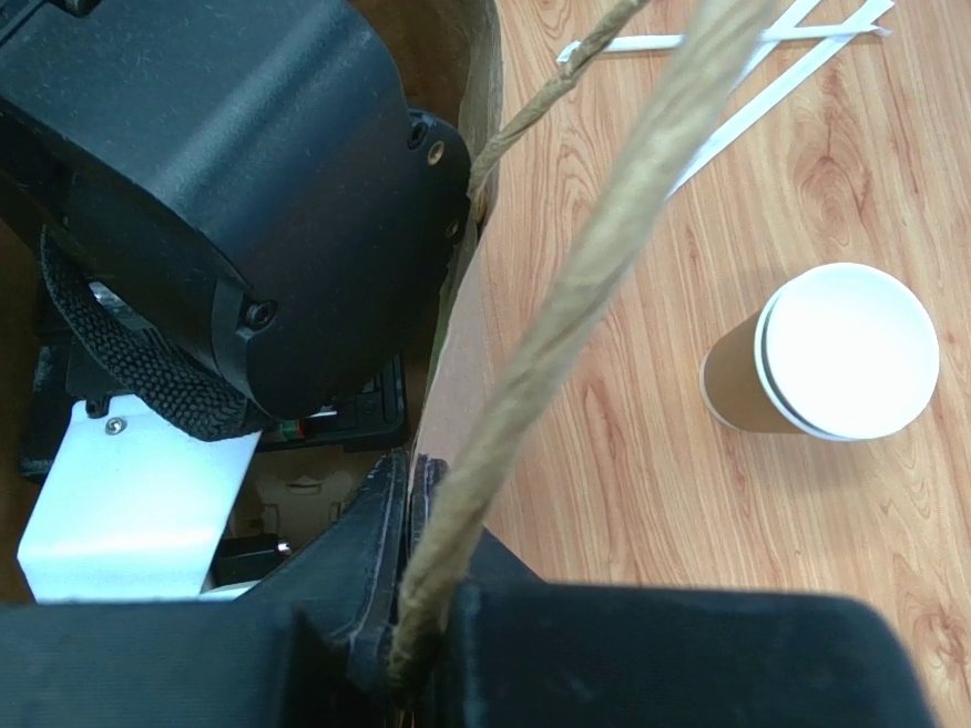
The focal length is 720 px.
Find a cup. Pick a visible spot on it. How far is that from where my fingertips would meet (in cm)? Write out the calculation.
Where the fingertips would meet: at (403, 478), depth ≈ 14.9 cm
Cup: at (821, 369), depth ≈ 34.9 cm
Ahead = object depth - fingertip depth = 34.9 - 14.9 = 20.0 cm
Right of the fingertips ≈ 20.5 cm
Down from the fingertips ≈ -3.0 cm
Distance = sqrt(ahead^2 + right^2 + down^2) = sqrt(20.0^2 + 20.5^2 + (-3.0)^2) = 28.8 cm
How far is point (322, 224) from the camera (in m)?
0.102
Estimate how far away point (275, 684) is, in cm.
3.4
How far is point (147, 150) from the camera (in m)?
0.089
